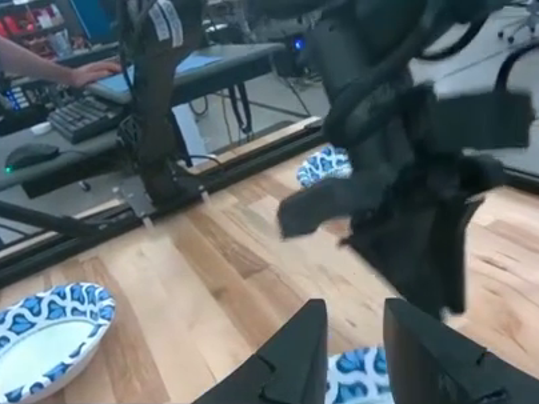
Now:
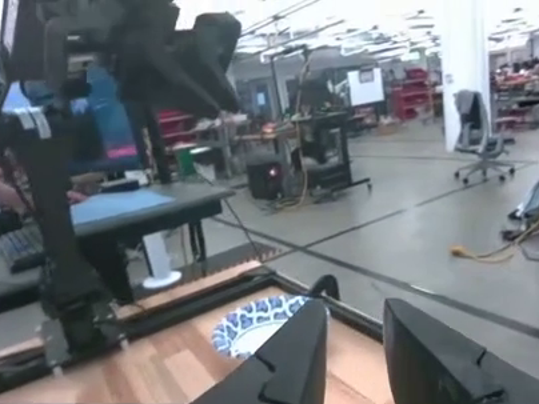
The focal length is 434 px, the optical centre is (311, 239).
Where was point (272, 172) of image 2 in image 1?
[298, 45]
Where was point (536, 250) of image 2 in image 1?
out of view
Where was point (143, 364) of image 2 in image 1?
[228, 210]
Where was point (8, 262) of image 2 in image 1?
[66, 134]
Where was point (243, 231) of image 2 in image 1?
[274, 111]
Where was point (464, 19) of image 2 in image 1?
out of view
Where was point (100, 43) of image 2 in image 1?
out of view
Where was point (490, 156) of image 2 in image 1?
out of view
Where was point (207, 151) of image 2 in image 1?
[223, 28]
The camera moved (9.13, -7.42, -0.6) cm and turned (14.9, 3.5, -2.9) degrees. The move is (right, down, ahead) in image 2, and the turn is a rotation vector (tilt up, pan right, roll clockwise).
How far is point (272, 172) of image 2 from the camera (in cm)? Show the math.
In image 1: (298, 45)
Lens distortion: small
Without the rotation = (298, 45) rotated by (-14.9, -3.5, 2.9) degrees = (280, 167)
Disparity in x = 280 - 272 = 8 px, too small to triangulate
Depth by eye ~ 524.2 cm
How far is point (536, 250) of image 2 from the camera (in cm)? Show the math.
In image 1: out of view, so can't triangulate
Depth by eye ~ 305.5 cm
